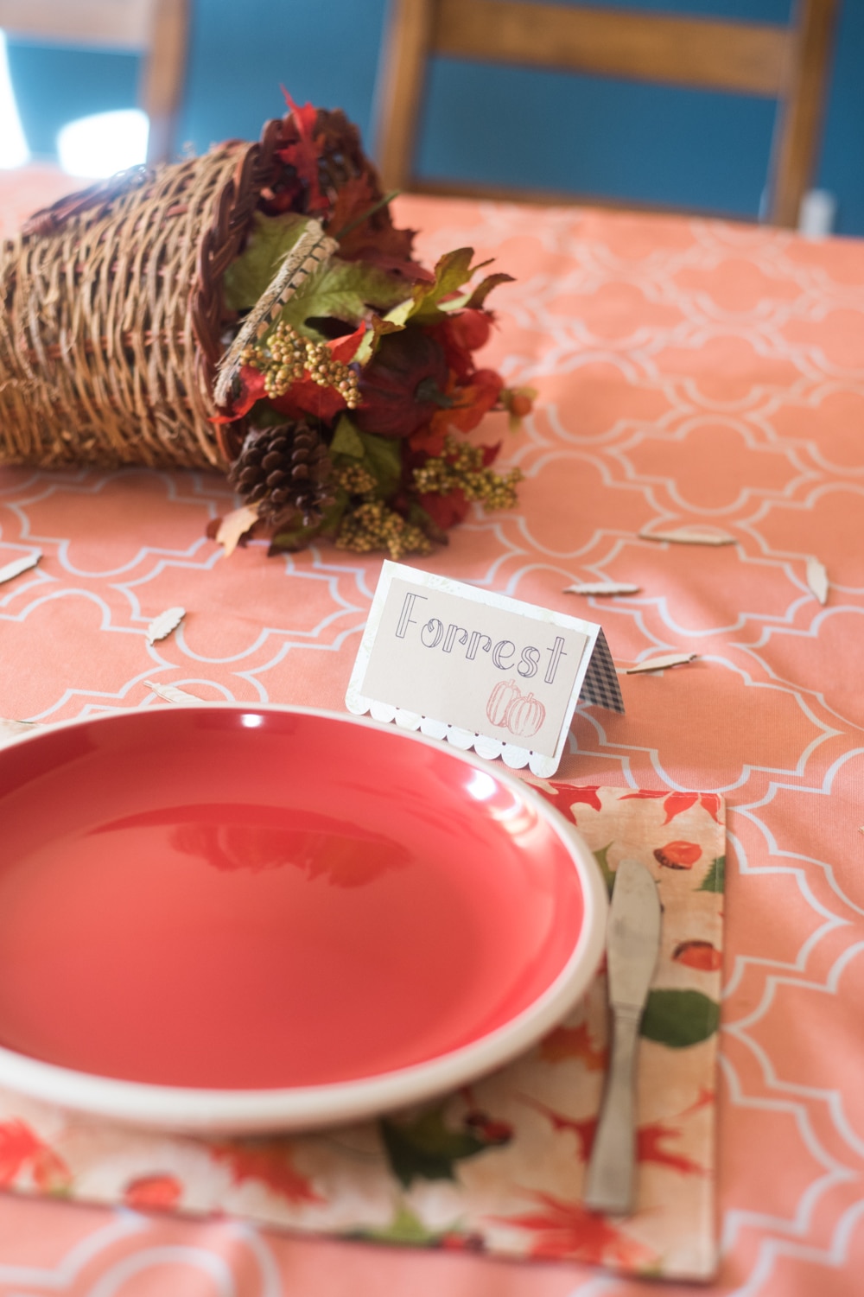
> Estimate the camera's range to the fall floral arrangement.
81.2 cm
> How wide is the pine cone from the gripper's point of view?
4.8 cm
> Which is bigger, really: the paper leaf confetti seen at (692, 536) or the folded place card?
The folded place card
> How far into the scene is the folded place card, counting from the camera?
74.4 cm
> Between the pine cone seen at (284, 473) and the folded place card seen at (478, 668), how far is it?
16.2 cm
